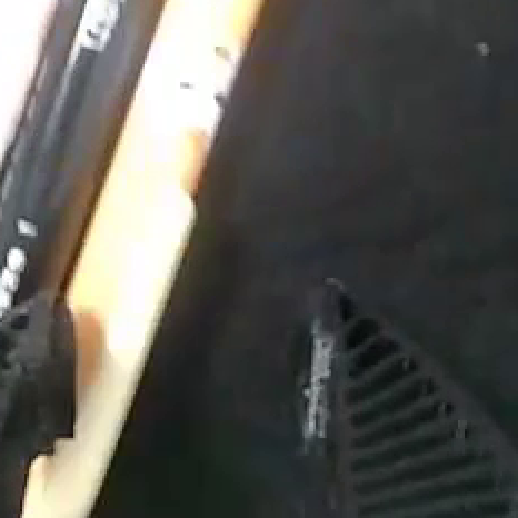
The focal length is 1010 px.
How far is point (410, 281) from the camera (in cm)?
13.6
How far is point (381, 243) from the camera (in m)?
0.136
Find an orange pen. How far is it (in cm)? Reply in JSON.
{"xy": [225, 5], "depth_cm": 12.7}
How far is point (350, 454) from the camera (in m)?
0.100
